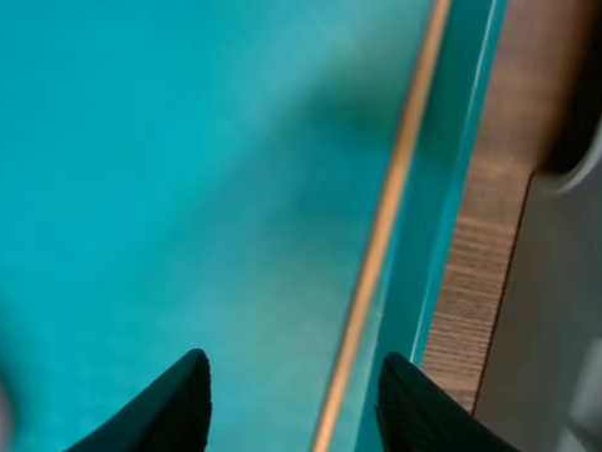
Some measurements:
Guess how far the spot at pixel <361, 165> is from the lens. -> Roughly 15.7 cm
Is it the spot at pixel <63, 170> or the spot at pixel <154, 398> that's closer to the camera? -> The spot at pixel <154, 398>
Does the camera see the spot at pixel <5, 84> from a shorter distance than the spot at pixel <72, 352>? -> Yes
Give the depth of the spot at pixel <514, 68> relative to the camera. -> Roughly 14.3 cm
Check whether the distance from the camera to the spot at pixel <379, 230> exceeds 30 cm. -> No
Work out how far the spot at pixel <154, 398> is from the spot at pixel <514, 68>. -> Roughly 15.1 cm
